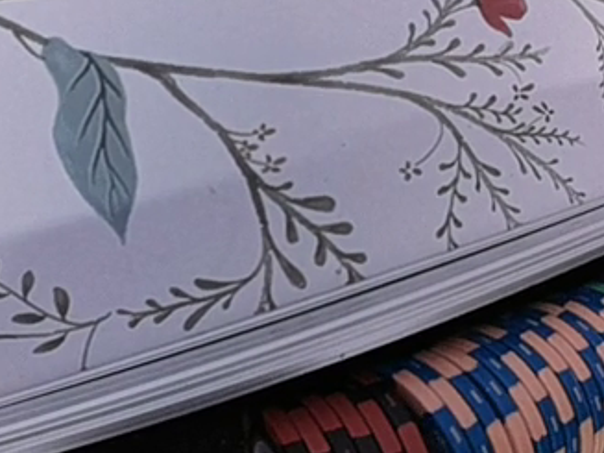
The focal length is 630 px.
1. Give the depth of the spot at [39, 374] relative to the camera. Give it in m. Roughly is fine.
Approximately 0.11 m
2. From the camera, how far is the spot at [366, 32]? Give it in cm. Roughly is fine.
Approximately 13 cm
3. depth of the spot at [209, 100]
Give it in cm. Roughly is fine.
Approximately 12 cm
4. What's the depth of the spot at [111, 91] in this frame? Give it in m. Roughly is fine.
Approximately 0.12 m
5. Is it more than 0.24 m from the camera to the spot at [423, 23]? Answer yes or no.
No
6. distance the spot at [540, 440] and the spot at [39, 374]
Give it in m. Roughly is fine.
Approximately 0.09 m
